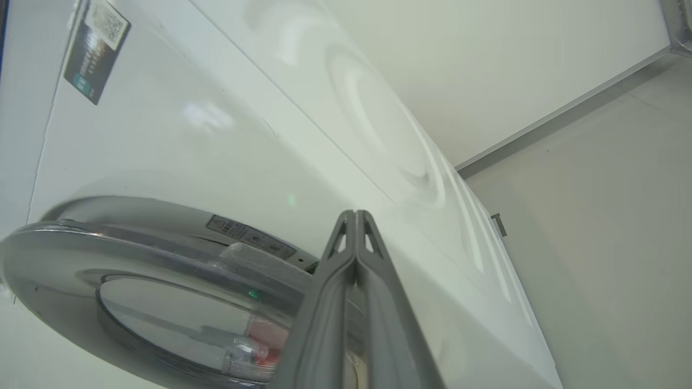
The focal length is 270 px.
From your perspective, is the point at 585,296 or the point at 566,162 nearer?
the point at 585,296

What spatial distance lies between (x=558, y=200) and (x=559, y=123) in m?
0.32

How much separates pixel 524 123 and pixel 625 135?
226 millimetres

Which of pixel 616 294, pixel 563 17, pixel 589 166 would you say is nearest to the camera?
pixel 616 294

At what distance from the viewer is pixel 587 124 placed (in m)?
0.73

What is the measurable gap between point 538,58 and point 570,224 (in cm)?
40.1

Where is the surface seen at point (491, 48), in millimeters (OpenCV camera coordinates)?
(348, -394, 628)

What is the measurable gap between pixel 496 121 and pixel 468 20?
0.886 feet

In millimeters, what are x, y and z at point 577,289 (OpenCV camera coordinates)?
(439, 144, 493)

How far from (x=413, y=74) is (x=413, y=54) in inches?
1.81

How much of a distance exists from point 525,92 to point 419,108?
26.9cm

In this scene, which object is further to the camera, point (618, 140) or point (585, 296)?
point (618, 140)

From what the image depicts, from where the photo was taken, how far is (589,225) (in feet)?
1.82

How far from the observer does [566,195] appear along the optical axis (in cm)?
63.5

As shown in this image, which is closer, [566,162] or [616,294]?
[616,294]

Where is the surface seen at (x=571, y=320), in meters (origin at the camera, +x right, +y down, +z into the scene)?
(0.407, 0.194, 0.467)

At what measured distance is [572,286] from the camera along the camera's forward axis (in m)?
0.50

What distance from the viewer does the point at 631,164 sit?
1.871ft

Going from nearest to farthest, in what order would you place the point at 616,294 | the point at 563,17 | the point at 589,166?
the point at 616,294, the point at 563,17, the point at 589,166

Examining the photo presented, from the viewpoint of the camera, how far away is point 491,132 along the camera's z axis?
76.2 cm

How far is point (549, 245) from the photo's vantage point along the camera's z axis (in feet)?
1.92

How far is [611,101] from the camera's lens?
28.21 inches

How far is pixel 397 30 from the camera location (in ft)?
2.08
